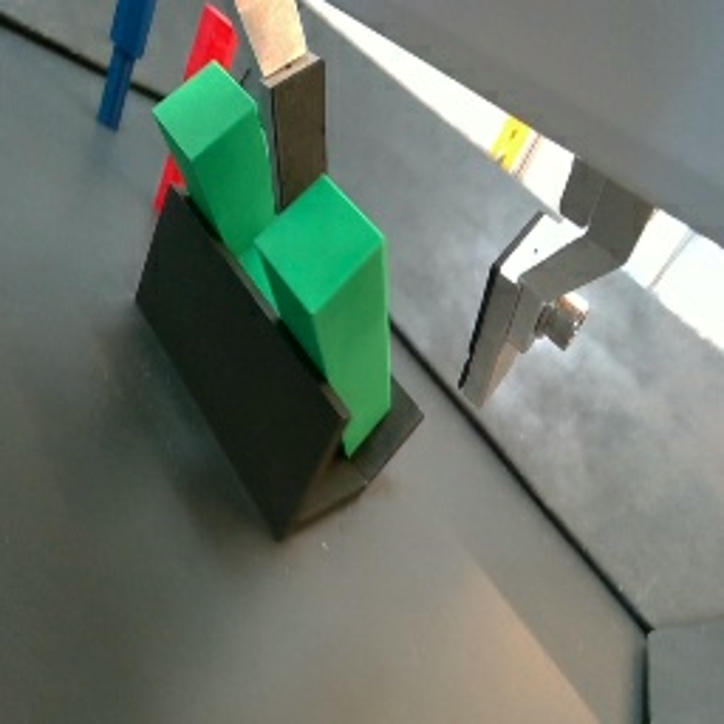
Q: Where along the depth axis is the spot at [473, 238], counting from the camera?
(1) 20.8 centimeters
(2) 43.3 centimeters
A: 2
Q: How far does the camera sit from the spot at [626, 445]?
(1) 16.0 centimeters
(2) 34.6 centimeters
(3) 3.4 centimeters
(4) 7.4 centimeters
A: 2
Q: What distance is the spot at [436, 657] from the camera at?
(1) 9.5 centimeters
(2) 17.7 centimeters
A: 2
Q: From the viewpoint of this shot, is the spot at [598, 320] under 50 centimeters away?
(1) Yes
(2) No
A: 1
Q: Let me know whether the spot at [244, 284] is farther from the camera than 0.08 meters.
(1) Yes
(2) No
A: 1
